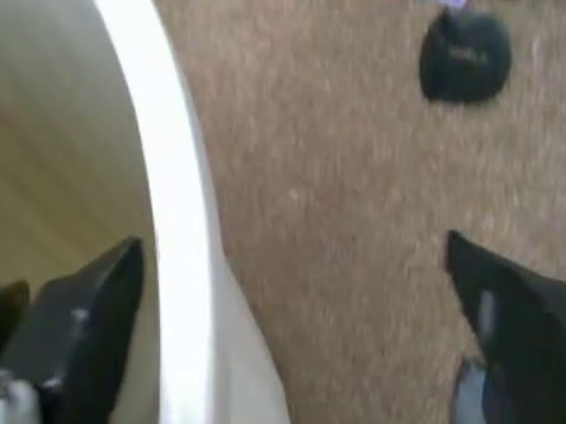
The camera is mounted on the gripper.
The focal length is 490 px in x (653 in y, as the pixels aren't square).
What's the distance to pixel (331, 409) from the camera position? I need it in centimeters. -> Approx. 33.2 cm
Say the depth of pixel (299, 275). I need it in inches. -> Approx. 14.3 in
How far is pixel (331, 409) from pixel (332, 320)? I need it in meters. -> Approx. 0.046 m
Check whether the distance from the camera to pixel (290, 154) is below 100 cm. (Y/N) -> Y
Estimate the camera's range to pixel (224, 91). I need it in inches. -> Approx. 16.6 in
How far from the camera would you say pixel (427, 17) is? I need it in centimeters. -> Approx. 40.4 cm
